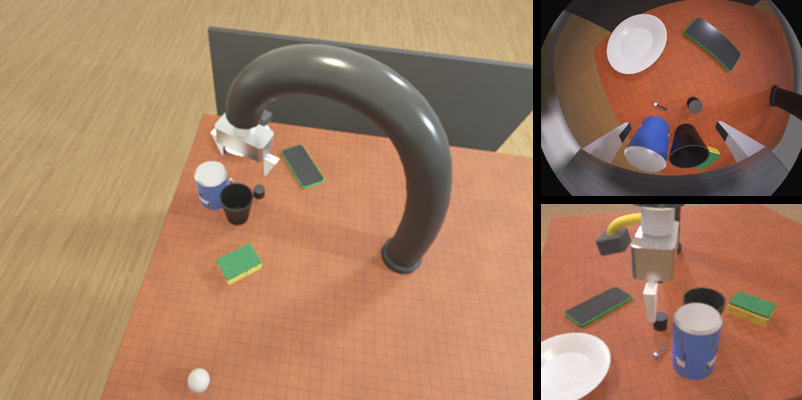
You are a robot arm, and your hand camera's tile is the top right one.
Distance-wise, which is closer to the fingertips: the plate or the cup? Answer: Comparing distances from the fingertips to the plate and to the cup, the shorter one belongs to the cup.
how far is the cap in front of gripper along the direction its pointing
Roughly is fine. Answer: The fingertips would draw even with the cap after a forward move of 71 millimetres.
gap between jaw tips and the bolt? Roughly is fine. Answer: The gap from the gripper tips to the bolt is around 98 millimetres.
Please report the left/right offset of the cap from the gripper. Roughly is fine. Answer: To line the gripper up with the cap, it needs to move 42 millimetres right.
The sponge, the phone: which is nearer to the fingertips? Answer: From the fingertips, the nearer of the sponge and the phone is the phone.
